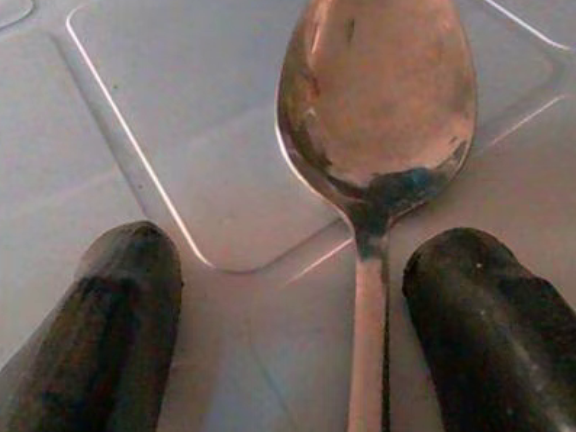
[request] Depth of the spot at pixel (515, 373) from the viewer?
[reply] 6.9 centimetres
[request] Tell me whether the spot at pixel (119, 41) is closer to the camera than the spot at pixel (61, 150).
[reply] no
[request] Compute the depth of the metal spoon seen at (375, 83) in camera coordinates.
[reply] 12.0 centimetres
[request] From the spot at pixel (370, 210), how far is the metal spoon seen at (375, 83)?
[reply] 2.6 centimetres
[request] Tell me the distance from the viewpoint to the spot at pixel (370, 210).
[reply] 11.5 centimetres
[request] Taking depth into account, what's the distance between the spot at pixel (42, 271) and the spot at pixel (61, 150)?
[reply] 3.0 centimetres
[request] The spot at pixel (321, 81) is how far from the camera?
[reply] 11.9 centimetres
